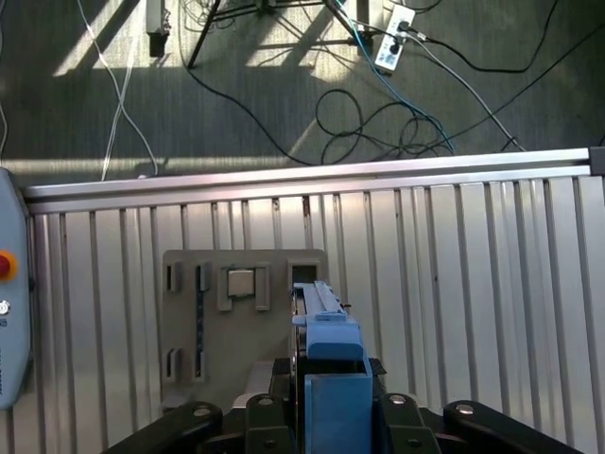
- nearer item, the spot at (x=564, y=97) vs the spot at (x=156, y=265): the spot at (x=156, y=265)
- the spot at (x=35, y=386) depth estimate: 478 mm
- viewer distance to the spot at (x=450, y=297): 488 mm
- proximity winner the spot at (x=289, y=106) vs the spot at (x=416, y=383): the spot at (x=416, y=383)
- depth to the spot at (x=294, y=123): 1347 mm
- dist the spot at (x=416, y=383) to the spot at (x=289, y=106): 1097 mm
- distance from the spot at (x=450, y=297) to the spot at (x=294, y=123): 1005 mm
